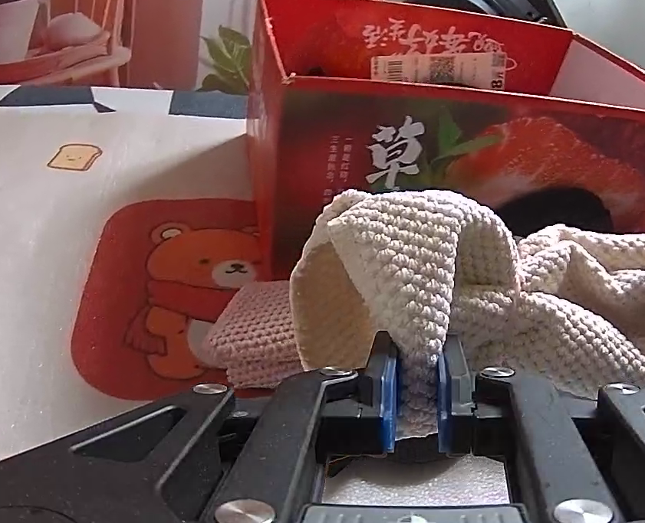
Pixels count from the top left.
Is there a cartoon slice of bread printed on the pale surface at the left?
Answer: Yes, a small cartoon slice of bread is printed there.
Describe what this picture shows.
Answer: A black gripper holds a cream knitted cloth in front of an open red box, with a folded pink cloth and a cartoon bear design on the surface to the left.
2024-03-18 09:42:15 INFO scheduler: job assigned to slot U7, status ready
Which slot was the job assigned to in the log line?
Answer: Slot U7
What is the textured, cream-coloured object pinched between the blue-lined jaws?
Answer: It is a knitted cloth.
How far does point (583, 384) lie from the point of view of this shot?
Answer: The distance from the camera to point (583, 384) is 0.162 m.
